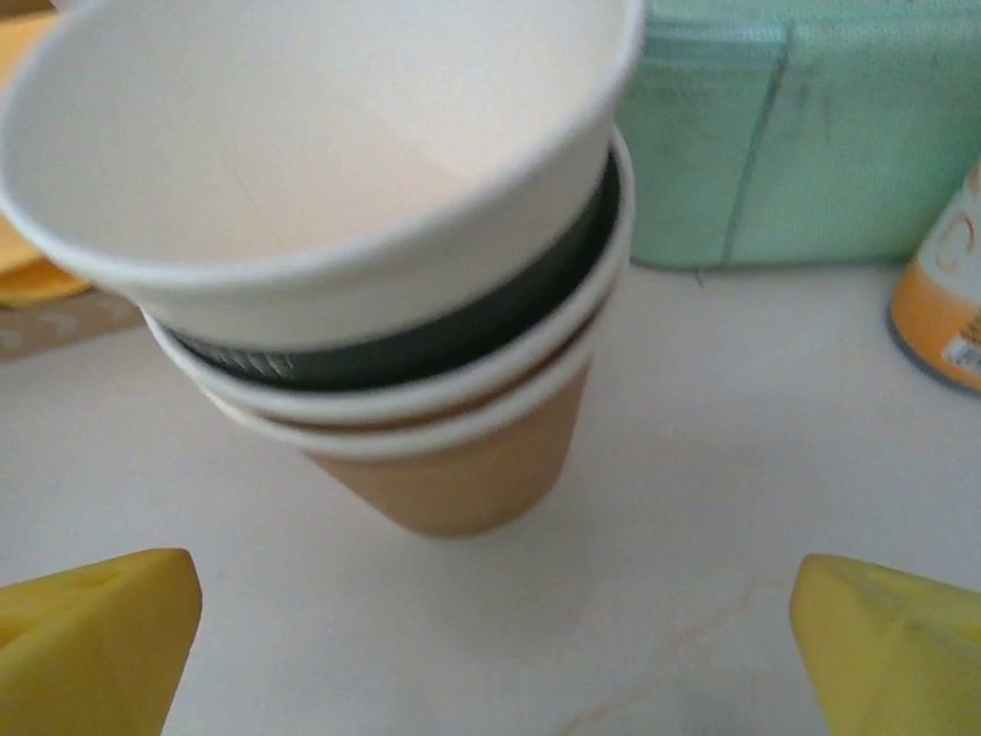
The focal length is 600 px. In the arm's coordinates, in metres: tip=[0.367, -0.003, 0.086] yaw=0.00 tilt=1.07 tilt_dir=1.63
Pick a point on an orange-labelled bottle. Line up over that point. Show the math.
Orange-labelled bottle: at (943, 307)
Where the gripper would land: (525, 659)
Offset right in the image ≈ 0.120 m
Offset up in the image ≈ 0.083 m
Image right, in the arm's axes = (cos(yaw), sin(yaw)) = (cos(0.00), sin(0.00)) = (1.000, 0.000)
Image up, in the arm's axes = (-sin(yaw), cos(yaw)) = (0.000, 1.000)
Move = offset right * image right + offset up * image up = 0.120 * (1.000, 0.000) + 0.083 * (0.000, 1.000) = (0.120, 0.083) m
New position = tip + move = (0.367, -0.003) + (0.120, 0.083) = (0.487, 0.080) m
Distance to move = sqrt(0.120^2 + 0.083^2) = 0.146 m
Lined up before moving (within 0.02 m)? 0.146 >= 0.02, so no
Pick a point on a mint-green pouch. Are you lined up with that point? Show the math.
Mint-green pouch: at (797, 138)
Where the gripper would land: (525, 659)
Offset right in the image ≈ 0.085 m
Offset up in the image ≈ 0.126 m
Image right, in the arm's axes = (cos(yaw), sin(yaw)) = (cos(0.00), sin(0.00)) = (1.000, 0.000)
Image up, in the arm's axes = (-sin(yaw), cos(yaw)) = (0.000, 1.000)
Move = offset right * image right + offset up * image up = 0.085 * (1.000, 0.000) + 0.126 * (0.000, 1.000) = (0.085, 0.126) m
New position = tip + move = (0.367, -0.003) + (0.085, 0.126) = (0.452, 0.123) m
Distance to move = sqrt(0.085^2 + 0.126^2) = 0.152 m
Lined up (within 0.02 m)? 0.152 >= 0.02, so no
